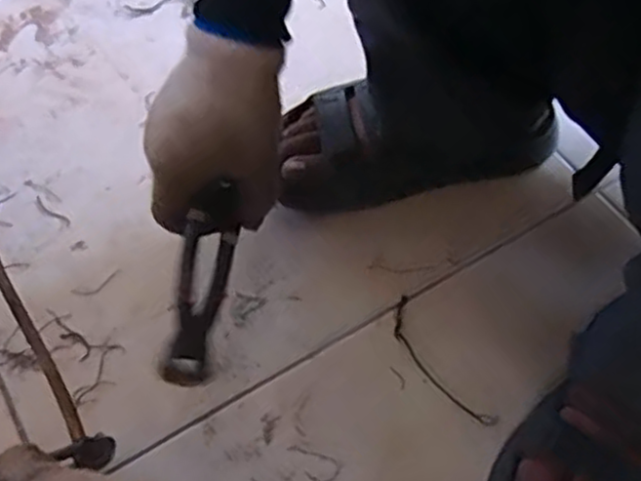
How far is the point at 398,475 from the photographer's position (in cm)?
48.4

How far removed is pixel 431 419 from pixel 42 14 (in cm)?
56.1

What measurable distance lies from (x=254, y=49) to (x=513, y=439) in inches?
12.46

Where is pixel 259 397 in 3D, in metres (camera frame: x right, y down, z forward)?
(-0.045, 0.115, 0.509)

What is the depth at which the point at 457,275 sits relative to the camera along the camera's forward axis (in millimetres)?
574

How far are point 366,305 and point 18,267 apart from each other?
0.28 metres

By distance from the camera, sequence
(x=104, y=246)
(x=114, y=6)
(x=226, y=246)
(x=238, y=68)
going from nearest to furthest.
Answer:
(x=238, y=68) < (x=226, y=246) < (x=104, y=246) < (x=114, y=6)

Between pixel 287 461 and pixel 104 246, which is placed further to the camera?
pixel 104 246

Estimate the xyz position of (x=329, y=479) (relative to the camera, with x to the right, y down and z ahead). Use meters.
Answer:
(0.006, 0.165, 0.482)

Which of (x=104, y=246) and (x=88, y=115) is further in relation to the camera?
(x=88, y=115)

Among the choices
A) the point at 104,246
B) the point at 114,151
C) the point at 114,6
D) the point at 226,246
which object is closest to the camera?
the point at 226,246

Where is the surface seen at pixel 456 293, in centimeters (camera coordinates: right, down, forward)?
(10.8, 4.2, 56.4)

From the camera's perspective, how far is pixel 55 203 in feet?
1.94

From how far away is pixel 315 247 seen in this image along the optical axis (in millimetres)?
582

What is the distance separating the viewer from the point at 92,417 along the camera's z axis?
0.49m

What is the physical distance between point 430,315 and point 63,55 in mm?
440

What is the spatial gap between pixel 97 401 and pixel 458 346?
27.1 centimetres

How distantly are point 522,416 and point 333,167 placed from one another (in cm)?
23.5

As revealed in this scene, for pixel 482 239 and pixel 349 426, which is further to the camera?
pixel 482 239

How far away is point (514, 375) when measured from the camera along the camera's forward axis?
52.3 centimetres

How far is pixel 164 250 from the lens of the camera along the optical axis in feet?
1.88

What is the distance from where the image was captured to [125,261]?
22.22 inches

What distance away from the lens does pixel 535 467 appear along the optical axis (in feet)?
1.54
